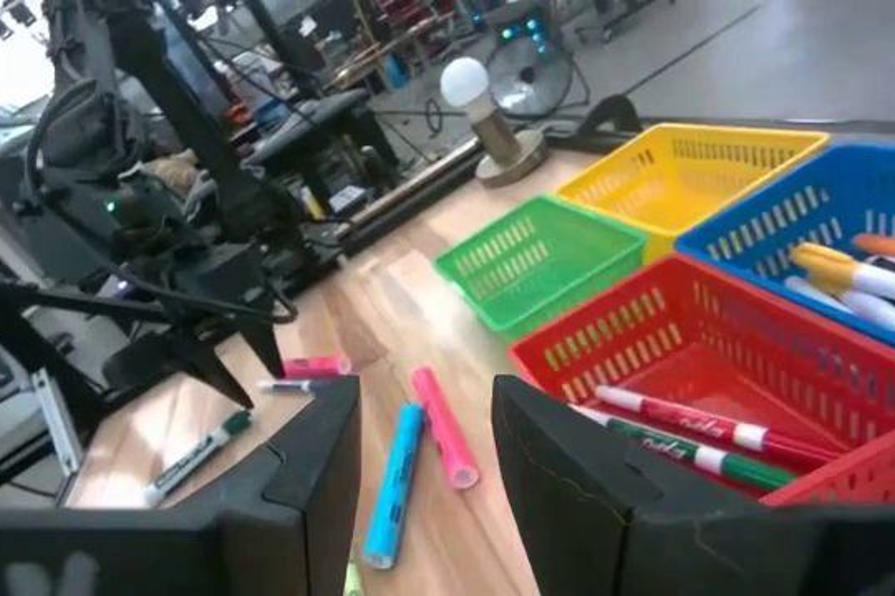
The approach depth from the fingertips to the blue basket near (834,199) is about 21.4cm.
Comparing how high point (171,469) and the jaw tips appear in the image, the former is lower.
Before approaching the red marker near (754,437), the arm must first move 16.1cm to the right and 8.7cm down.
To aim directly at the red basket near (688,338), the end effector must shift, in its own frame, down.
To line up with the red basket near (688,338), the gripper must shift right.
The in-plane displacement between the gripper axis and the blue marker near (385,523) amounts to 0.5cm to the left and 17.5cm down.
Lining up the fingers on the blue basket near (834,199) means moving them 25.5cm to the right and 0.2cm up.
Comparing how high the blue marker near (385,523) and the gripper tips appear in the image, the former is lower.
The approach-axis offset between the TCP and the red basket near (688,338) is 19.1cm.
